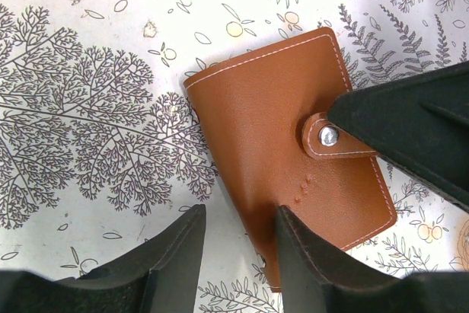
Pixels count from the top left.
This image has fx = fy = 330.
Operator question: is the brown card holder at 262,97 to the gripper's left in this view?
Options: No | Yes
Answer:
No
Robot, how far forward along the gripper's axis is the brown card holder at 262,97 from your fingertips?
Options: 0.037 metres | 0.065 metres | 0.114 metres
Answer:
0.037 metres
